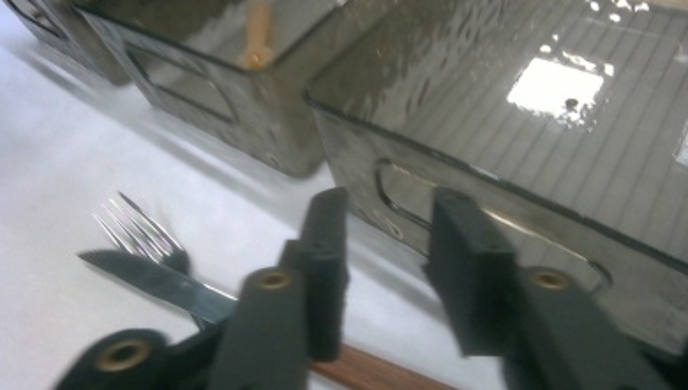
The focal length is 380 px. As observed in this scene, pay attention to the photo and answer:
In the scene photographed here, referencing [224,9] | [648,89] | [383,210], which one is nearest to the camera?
[383,210]

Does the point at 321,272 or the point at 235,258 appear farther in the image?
the point at 235,258

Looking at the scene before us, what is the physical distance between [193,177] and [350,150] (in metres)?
0.127

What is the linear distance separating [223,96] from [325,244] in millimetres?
136

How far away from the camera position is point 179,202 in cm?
22.5

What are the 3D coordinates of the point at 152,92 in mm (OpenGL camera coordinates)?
(-125, 67, -252)

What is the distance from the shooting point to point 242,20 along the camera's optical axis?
318mm

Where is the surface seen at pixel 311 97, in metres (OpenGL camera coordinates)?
(-0.012, 0.036, -0.142)

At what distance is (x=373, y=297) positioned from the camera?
0.573 feet

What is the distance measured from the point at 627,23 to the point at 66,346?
0.381m

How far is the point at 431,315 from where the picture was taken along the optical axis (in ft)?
0.545

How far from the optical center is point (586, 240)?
102mm

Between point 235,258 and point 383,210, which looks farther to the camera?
point 235,258

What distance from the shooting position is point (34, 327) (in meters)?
0.192

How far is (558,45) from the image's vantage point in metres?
0.251

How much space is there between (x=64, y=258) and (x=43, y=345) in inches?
1.85

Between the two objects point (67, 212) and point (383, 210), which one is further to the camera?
point (67, 212)

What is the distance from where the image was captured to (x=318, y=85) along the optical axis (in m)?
0.148

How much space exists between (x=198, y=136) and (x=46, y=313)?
126mm

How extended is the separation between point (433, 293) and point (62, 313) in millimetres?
183

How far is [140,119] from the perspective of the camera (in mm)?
273

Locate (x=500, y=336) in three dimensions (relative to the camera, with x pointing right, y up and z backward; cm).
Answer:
(3.2, -2.9, -7.8)

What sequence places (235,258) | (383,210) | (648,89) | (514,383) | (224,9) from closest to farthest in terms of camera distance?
(514,383) → (383,210) → (235,258) → (648,89) → (224,9)
